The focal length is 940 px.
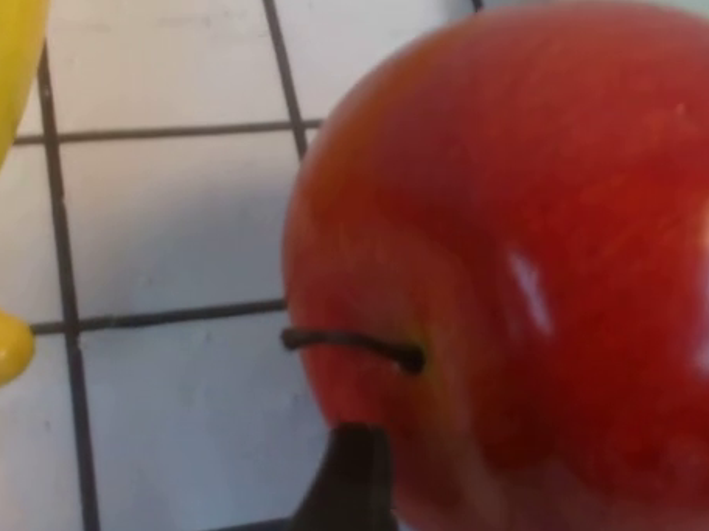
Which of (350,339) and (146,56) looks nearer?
(350,339)

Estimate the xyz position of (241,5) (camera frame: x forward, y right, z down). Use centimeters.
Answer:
(19.6, -2.3, -5.4)

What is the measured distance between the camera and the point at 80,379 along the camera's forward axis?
0.492 feet

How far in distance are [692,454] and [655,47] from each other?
45 mm

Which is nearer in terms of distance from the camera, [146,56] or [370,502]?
[370,502]

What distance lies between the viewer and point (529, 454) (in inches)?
4.02

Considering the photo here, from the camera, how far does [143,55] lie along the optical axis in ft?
0.607

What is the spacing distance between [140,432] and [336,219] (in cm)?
5.4

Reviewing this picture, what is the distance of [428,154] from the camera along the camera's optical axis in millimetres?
108

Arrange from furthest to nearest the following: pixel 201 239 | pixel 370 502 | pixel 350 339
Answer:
pixel 201 239
pixel 350 339
pixel 370 502

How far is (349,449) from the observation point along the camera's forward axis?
0.106m

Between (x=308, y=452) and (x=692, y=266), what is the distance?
7.5cm

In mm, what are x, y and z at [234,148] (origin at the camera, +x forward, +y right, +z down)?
(177, -23, -22)

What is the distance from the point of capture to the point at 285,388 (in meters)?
0.155

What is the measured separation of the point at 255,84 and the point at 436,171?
0.289ft

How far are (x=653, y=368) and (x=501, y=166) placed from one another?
0.026 metres

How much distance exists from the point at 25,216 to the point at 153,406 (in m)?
0.042

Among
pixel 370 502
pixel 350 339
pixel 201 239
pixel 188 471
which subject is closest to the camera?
pixel 370 502

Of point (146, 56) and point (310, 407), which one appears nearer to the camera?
point (310, 407)

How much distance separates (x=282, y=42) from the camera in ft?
0.630

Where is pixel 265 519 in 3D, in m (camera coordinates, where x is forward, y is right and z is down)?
(0.145, -0.014, 0.040)

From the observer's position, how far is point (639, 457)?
98 mm

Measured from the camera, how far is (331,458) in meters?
0.104
